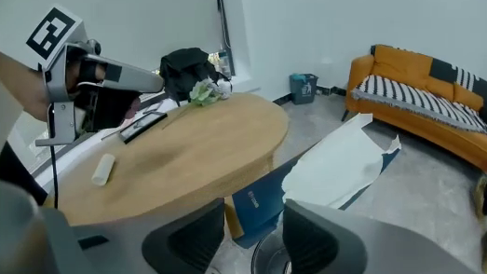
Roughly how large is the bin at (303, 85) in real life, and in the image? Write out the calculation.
True size ≈ 26.7 cm
Edge pixels: (290, 89), (316, 89)
Size in the image = 316 - 290 = 26 px
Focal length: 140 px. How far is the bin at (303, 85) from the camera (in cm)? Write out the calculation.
Depth = focal length * true size / size in the image = 140 * 26.7 / 26 = 143.8 cm
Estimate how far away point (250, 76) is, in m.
1.089
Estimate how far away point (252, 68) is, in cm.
106.0
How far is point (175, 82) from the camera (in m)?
0.785
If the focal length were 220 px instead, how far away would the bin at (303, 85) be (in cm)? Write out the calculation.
Depth = focal length * true size / size in the image = 220 * 26.7 / 26 = 225.9 cm
